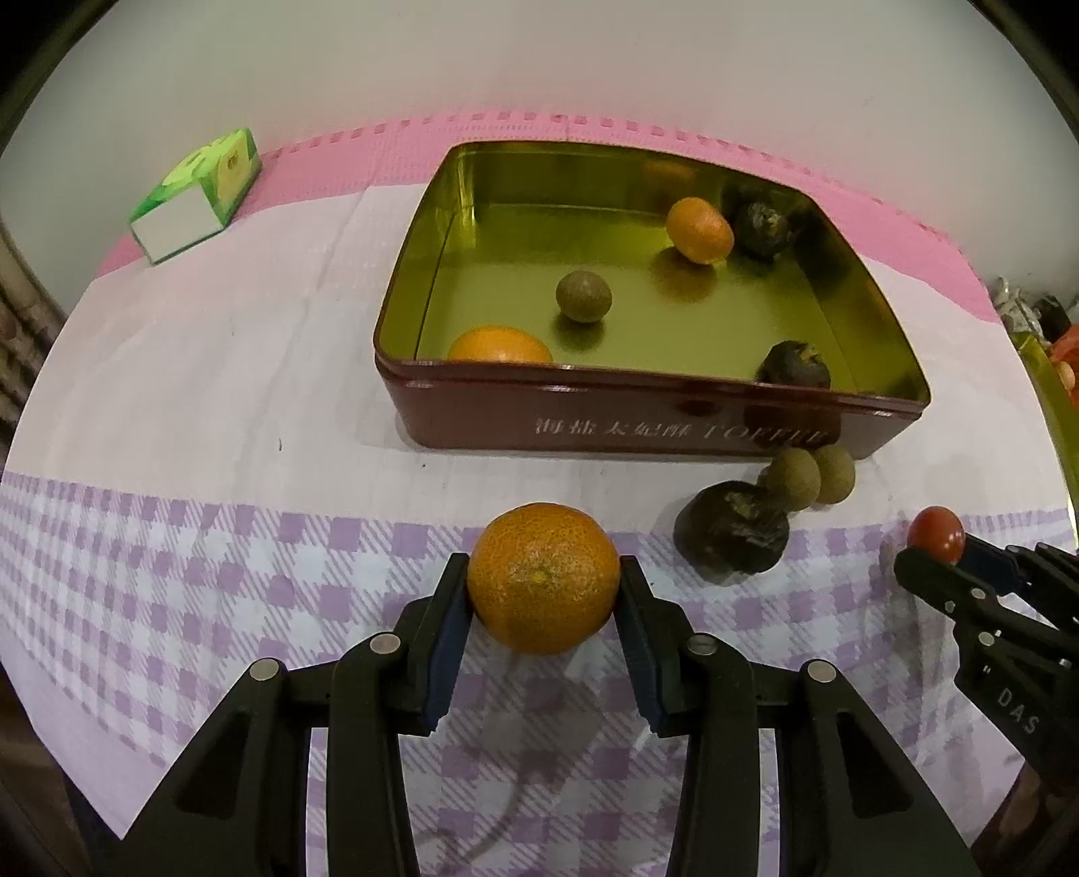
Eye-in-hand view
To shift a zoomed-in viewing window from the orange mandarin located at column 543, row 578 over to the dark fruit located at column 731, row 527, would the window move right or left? Right
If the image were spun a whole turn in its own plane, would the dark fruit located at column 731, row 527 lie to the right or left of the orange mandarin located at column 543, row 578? Right
